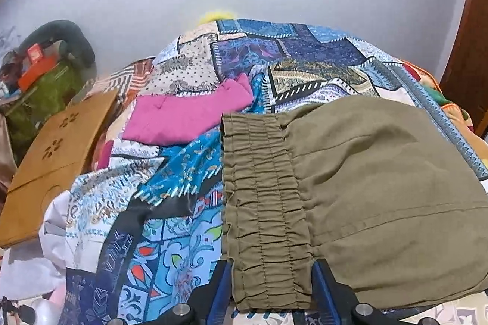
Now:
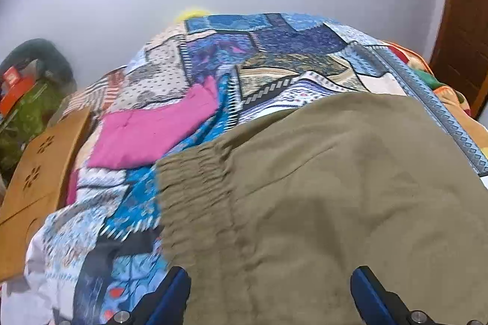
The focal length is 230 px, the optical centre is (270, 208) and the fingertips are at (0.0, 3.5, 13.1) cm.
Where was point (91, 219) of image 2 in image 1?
[124, 183]
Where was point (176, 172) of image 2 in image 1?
[242, 125]
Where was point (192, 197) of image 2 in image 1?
[256, 147]
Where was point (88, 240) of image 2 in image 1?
[120, 202]
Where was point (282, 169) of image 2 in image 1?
[333, 141]
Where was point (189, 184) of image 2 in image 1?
[254, 137]
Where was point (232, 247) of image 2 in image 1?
[292, 190]
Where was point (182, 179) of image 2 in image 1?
[247, 132]
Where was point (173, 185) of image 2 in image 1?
[240, 134]
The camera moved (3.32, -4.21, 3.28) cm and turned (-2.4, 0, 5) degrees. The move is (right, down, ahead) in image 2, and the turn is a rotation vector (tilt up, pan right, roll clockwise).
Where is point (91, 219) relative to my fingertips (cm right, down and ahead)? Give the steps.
In image 1: (124, 183)
Lens distortion: too large to triangulate
Depth ≈ 23.9 cm
Right of the camera ≈ -23.9 cm
Down from the camera ≈ 1.4 cm
From the fingertips = (right, down, depth) − fingertips = (-23.9, 1.4, 23.9) − (0.0, 3.5, 13.1) = (-23.9, -2.1, 10.8) cm
If I closed now, would that point be between the fingertips? no
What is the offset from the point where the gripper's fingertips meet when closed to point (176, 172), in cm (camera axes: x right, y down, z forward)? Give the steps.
In image 1: (242, 125)
Lens distortion: too large to triangulate
Depth ≈ 15.3 cm
Right of the camera ≈ -6.7 cm
Down from the camera ≈ -2.6 cm
From the fingertips = (right, down, depth) − fingertips = (-6.7, -2.6, 15.3) − (0.0, 3.5, 13.1) = (-6.7, -6.1, 2.2) cm
If I closed now, would that point be between the fingertips? no
